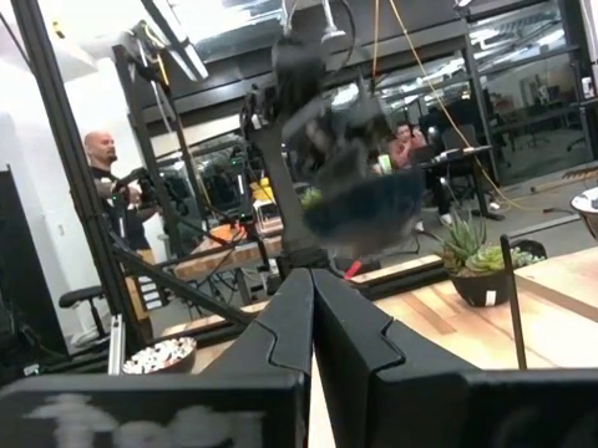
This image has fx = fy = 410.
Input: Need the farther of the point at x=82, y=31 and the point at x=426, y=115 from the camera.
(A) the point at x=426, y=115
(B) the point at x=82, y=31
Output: A
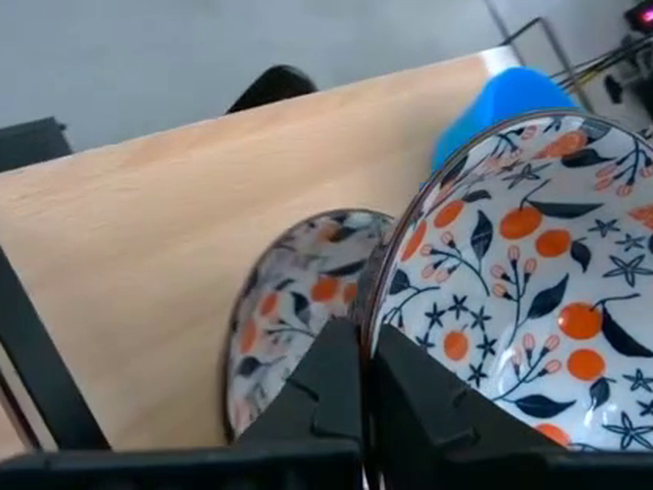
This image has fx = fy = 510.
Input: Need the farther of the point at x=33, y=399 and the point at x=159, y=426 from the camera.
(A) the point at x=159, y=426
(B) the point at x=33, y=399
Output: A
